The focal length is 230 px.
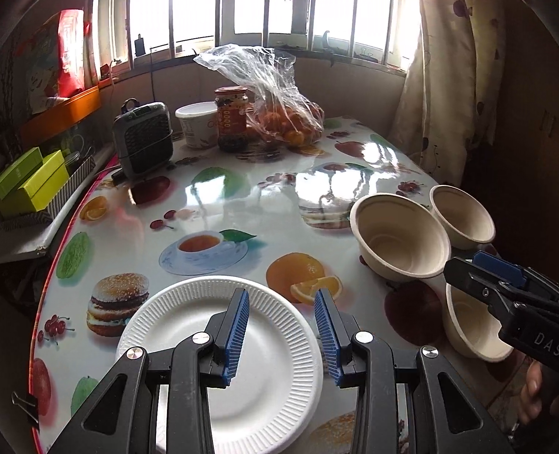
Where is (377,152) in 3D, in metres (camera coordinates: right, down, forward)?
(0.228, -0.175, 0.471)

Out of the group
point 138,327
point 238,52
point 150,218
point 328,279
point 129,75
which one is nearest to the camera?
point 138,327

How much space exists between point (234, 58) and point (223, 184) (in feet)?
1.01

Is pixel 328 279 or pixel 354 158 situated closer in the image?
pixel 328 279

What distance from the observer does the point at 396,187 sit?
0.38 metres

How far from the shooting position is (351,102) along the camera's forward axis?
0.66 metres

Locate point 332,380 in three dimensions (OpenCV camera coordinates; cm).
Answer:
(4.6, 13.2, 15.9)

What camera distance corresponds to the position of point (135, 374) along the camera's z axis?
0.05 m

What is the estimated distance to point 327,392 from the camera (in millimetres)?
151

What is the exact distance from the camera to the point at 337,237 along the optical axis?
282mm

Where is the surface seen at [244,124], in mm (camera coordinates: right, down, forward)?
(-71, -208, 423)

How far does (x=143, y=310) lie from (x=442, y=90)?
0.76 meters

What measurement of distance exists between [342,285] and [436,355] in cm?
17.4

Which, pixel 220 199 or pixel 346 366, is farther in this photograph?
pixel 220 199

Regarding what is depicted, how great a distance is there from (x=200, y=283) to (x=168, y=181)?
244 millimetres

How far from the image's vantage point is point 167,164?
1.354ft

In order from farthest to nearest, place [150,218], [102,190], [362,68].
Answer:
[362,68]
[102,190]
[150,218]

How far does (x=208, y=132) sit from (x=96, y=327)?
41.7cm

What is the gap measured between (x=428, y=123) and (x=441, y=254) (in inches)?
18.79

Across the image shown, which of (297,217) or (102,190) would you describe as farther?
(102,190)

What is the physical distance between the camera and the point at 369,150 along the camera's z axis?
0.48 m

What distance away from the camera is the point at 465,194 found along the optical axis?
0.29 metres

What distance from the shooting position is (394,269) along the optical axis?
0.612 ft
